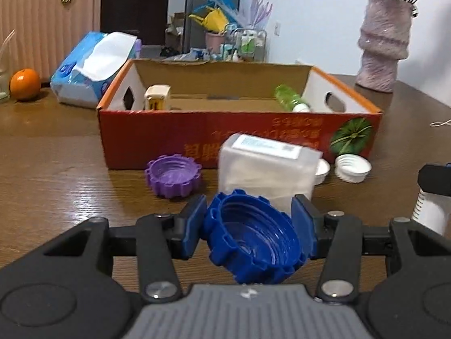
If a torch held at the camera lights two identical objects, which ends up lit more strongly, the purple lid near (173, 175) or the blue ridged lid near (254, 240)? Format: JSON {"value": "the blue ridged lid"}
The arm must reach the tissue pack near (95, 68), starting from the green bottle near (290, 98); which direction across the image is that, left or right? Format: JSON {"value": "left"}
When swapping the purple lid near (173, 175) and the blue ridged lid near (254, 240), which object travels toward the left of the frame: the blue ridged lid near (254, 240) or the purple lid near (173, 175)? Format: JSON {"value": "the blue ridged lid"}
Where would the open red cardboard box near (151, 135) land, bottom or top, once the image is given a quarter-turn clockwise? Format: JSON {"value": "top"}
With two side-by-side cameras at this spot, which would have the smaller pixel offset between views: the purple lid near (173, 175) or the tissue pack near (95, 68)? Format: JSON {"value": "the tissue pack"}
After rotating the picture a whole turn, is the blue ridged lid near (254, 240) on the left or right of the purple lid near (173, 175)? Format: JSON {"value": "right"}
